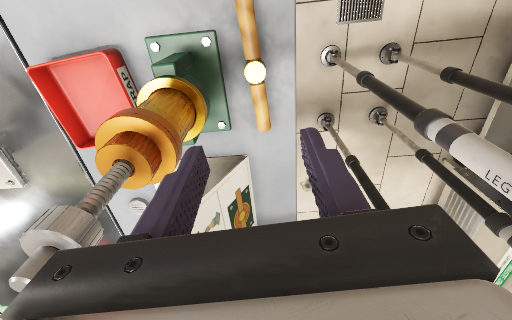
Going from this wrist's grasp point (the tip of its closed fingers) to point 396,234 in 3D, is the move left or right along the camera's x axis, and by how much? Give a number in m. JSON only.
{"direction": "right", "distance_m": 0.035}

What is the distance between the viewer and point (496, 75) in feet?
3.935

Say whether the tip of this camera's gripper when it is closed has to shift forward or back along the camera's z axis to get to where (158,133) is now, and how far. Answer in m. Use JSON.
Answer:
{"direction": "forward", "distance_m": 0.037}

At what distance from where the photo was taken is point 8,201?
1.654 ft

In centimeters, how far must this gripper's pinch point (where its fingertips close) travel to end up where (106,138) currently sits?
12.6

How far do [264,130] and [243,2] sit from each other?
6.87 inches

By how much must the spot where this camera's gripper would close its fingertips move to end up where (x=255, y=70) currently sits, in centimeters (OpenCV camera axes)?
(0.1, -11.9, 18.3)

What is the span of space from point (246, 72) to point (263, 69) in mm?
24

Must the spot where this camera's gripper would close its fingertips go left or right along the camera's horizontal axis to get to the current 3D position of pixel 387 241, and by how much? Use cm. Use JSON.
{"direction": "right", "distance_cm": 3.2}

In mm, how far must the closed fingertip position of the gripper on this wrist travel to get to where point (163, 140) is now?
84

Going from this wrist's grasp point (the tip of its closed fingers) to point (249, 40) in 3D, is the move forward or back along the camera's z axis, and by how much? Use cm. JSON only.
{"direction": "forward", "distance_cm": 16.3}

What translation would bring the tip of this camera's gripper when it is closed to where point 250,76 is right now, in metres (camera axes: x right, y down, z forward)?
(-0.006, -0.113, 0.187)

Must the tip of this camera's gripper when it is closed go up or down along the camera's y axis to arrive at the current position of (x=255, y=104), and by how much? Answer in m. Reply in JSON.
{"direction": "up", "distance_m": 0.079}

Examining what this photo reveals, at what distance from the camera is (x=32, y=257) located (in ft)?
0.359

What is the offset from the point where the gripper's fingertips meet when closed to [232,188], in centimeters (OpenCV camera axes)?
(-3.8, 5.4, 25.5)

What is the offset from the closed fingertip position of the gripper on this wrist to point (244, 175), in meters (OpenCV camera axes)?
(-0.019, 0.034, 0.281)

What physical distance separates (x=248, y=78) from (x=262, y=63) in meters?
0.028

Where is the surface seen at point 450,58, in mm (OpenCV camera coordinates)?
(943, -492, 1160)

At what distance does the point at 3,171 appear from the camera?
1.470 ft

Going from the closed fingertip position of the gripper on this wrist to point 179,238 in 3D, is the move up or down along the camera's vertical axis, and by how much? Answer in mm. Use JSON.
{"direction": "down", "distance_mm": 28}
